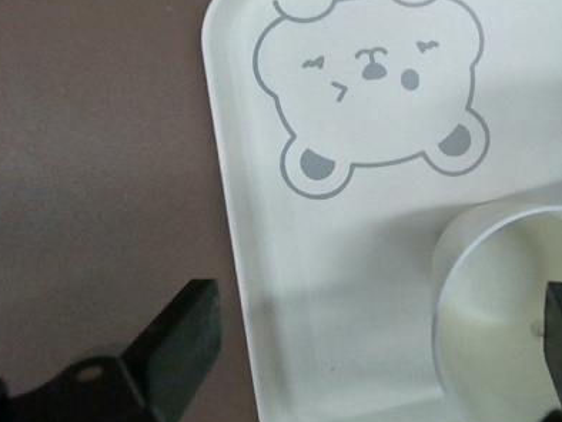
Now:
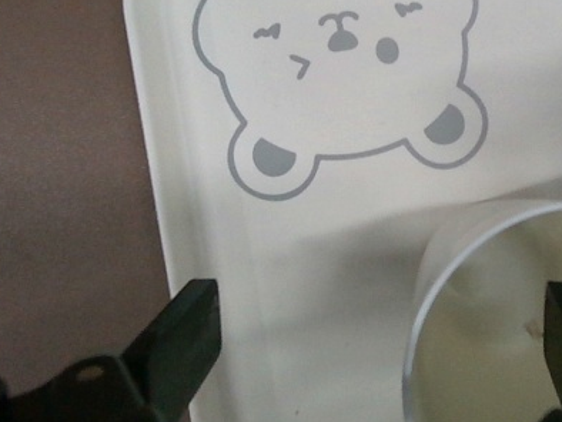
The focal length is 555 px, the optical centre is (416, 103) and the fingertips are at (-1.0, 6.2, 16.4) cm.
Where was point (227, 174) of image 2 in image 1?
[280, 177]
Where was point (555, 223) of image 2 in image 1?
[540, 221]
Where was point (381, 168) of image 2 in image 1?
[403, 175]
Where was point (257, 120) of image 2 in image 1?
[304, 134]
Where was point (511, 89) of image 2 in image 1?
[508, 112]
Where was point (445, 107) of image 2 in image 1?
[456, 126]
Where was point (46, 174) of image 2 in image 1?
[133, 175]
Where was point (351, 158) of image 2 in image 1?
[379, 166]
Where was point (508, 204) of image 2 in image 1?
[504, 206]
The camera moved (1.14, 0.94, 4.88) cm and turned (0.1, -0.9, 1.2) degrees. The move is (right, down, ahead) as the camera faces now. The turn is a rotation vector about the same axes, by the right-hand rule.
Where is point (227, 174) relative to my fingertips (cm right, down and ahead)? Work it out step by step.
Same point in image 1: (280, 177)
Lens distortion: small
With the camera's turn undone = (280, 177) rotated by (-0.1, 0.9, -1.2) degrees = (291, 180)
Shift in x = 291 - 227 = 64 px
Pixels from centre = 291 - 416 = -125 px
Depth = (focal length * move right - pixels from centre * move ahead) / shift = (555 * 1.14 - (-125) * 4.88) / 64 = (632.7 - (-610)) / 64 = 1242.7 / 64 = 19.4 cm
Right of the camera = (x - centre x) * depth / focal length = (227 - 416) * 19.4 / 555 = -6.6 cm
Down from the camera = (y - centre y) * depth / focal length = (174 - 103) * 19.4 / 555 = 2.5 cm
From the fingertips = (right, down, depth) - fingertips = (-6.6, 2.5, 19.4) - (-1.0, 6.2, 16.4) = (-5.6, -3.7, 3.0) cm
Would closing now pinch that exact spot? no
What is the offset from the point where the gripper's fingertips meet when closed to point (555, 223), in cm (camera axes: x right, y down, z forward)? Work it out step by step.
Same point in image 1: (540, 221)
Lens distortion: small
With the camera's turn undone = (540, 221) rotated by (-0.1, 0.9, -1.2) degrees = (552, 220)
Shift in x = 552 - 555 = -3 px, too small to triangulate
Depth by eye ~ 19.7 cm
Right of the camera = (x - centre x) * depth / focal length = (555 - 416) * 19.7 / 555 = 4.9 cm
Down from the camera = (y - centre y) * depth / focal length = (223 - 103) * 19.7 / 555 = 4.3 cm
From the fingertips = (right, down, depth) - fingertips = (4.9, 4.3, 19.7) - (-1.0, 6.2, 16.4) = (5.9, -1.9, 3.3) cm
Would closing now pinch that exact spot? no
